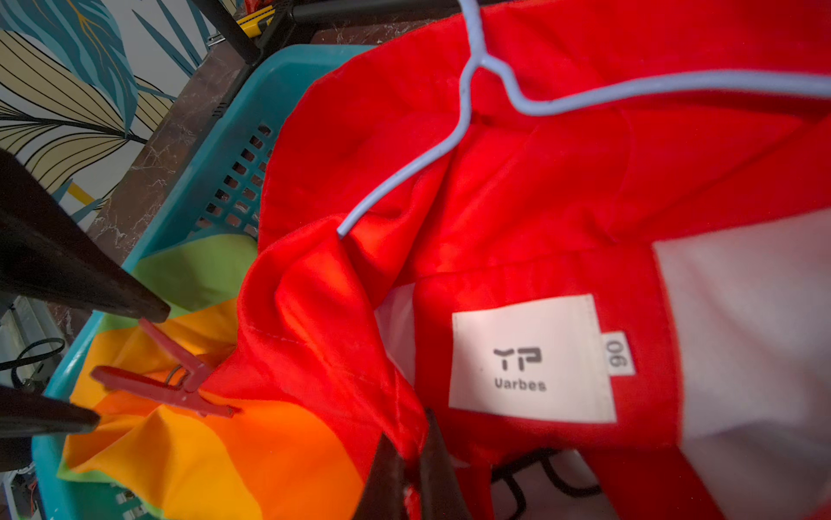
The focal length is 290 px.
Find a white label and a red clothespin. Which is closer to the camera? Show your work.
White label: at (529, 358), depth ≈ 10.1 cm
Red clothespin: at (180, 396), depth ≈ 12.7 cm
Comparison: 10.1 < 12.7
Closer to the camera: white label
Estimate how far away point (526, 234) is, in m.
0.114
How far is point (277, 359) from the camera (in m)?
0.100
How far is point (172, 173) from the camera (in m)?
0.426
